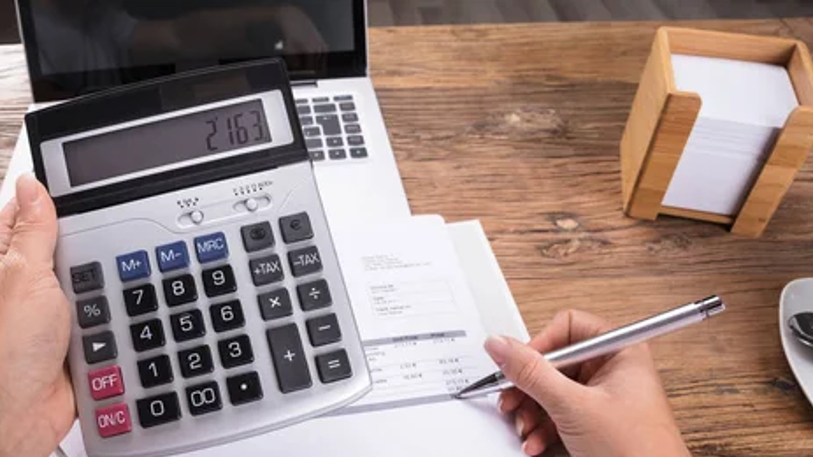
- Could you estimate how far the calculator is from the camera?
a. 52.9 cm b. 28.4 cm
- a
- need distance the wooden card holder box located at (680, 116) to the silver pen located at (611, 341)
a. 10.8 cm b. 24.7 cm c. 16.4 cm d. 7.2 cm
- c
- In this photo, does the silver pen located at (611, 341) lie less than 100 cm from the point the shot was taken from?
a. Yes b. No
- a
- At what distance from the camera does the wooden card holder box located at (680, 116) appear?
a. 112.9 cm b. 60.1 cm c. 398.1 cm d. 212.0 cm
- b
